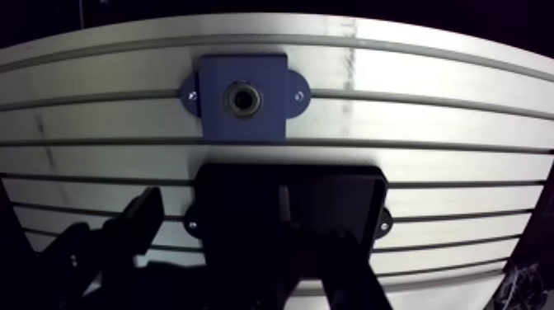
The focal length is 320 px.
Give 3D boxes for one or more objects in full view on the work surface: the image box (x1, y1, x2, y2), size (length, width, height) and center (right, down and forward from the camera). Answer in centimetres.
blue mounting block: [180, 54, 311, 142], [11.5, 7.5, 2.7], [-2.9, -5.3, 27.6] cm

